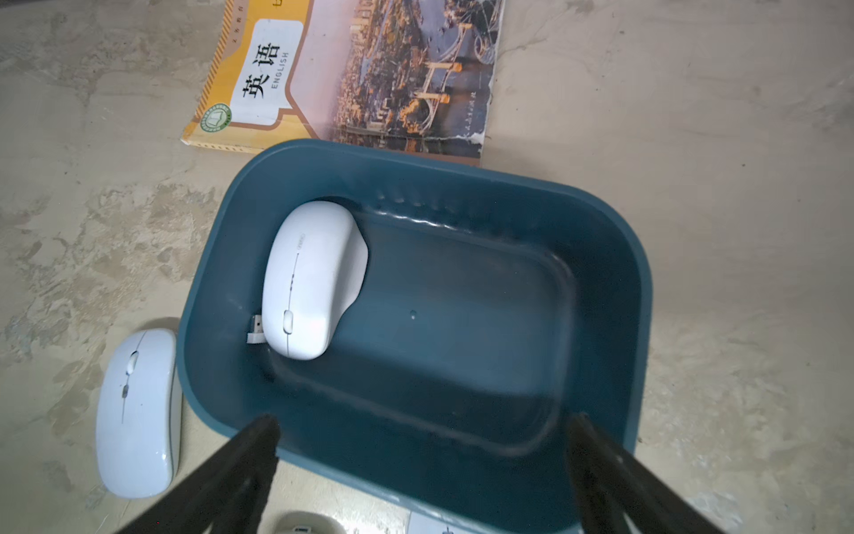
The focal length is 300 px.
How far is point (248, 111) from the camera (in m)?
0.27
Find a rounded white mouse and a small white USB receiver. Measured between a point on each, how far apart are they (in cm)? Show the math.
Rounded white mouse: at (314, 277), depth ≈ 21.0 cm
Small white USB receiver: at (255, 329), depth ≈ 22.1 cm
Gap in the image plane ≈ 5.9 cm
Depth gap = 22.1 - 21.0 = 1.1 cm
Distance = sqrt(gap in the image plane^2 + depth gap^2) = sqrt(5.9^2 + 1.1^2) = 6.0 cm
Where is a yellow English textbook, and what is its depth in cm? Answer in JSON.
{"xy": [346, 73], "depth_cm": 25.8}
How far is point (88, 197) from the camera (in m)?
0.29
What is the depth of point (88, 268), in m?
0.27
